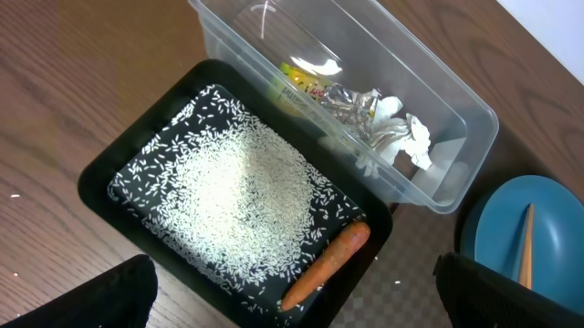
The carrot within 4 inches of the fingers' ends?
Answer:
No
